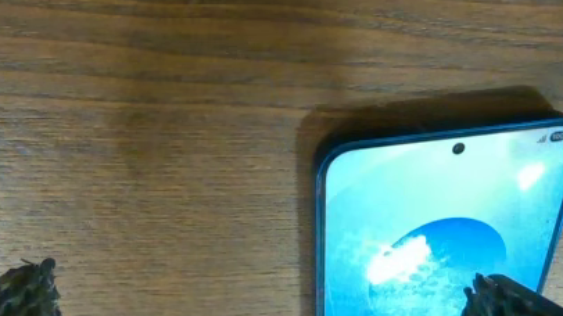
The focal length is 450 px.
1. Robot self-check: advance 2 centimetres in gripper direction; still short of the phone at (444, 203)? Reply YES or NO.
YES
2. How far to the side of the end effector does the phone at (444, 203) lie?
Best guess: 4.9 centimetres to the right.
